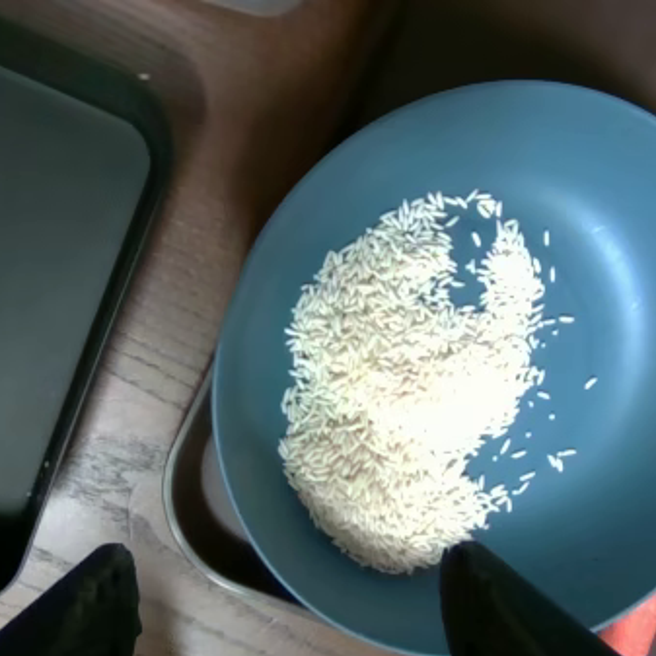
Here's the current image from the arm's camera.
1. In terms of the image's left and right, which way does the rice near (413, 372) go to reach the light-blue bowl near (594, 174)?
Right.
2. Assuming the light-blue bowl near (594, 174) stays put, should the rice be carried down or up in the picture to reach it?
Up.
